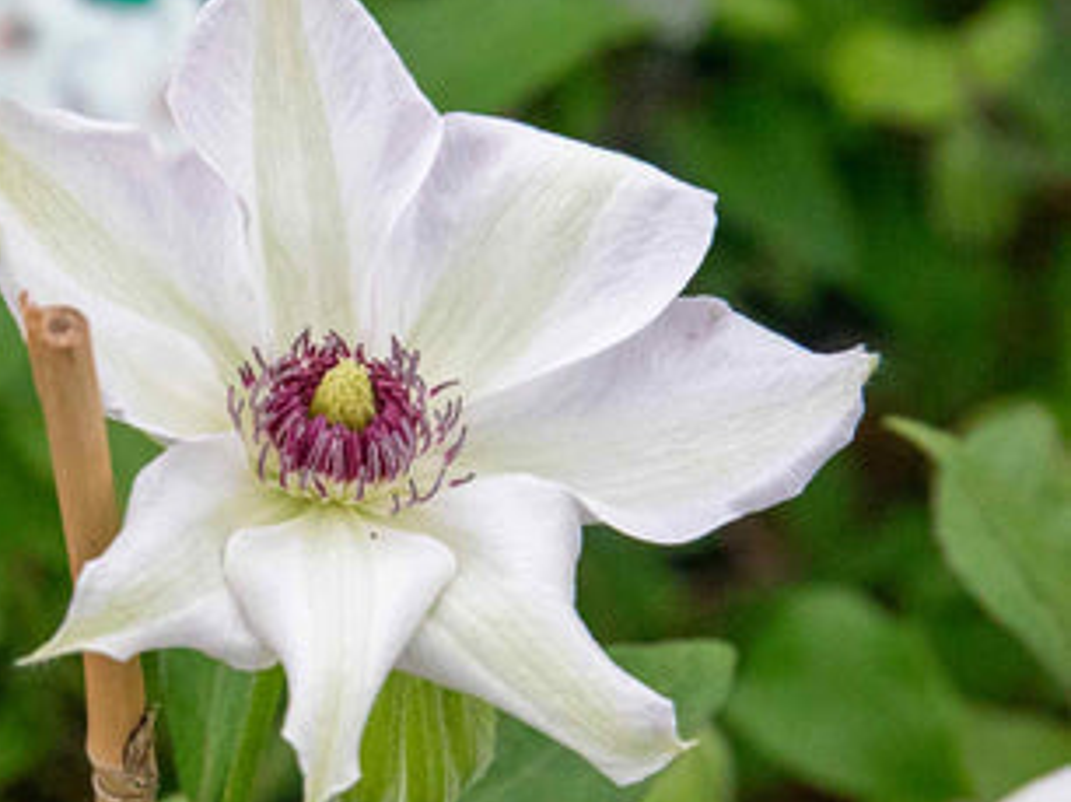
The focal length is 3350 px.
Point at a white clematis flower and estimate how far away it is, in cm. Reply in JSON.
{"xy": [390, 372], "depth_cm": 44.7}
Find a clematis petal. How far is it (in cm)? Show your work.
Position in the image: (677, 422)
Endpoints: (467, 450), (862, 401)
Apparent size = √((862 - 467)² + (450 - 401)²) = 398 px
True size ≈ 5.1 cm
Distance from the camera = focal length · true size / apparent size = 3350 · 5.1 / 398 = 42.9 cm
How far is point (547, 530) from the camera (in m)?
0.42
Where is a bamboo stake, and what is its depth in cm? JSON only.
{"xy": [106, 712], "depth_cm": 43.4}
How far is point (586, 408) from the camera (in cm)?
43.8
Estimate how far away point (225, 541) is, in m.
0.43
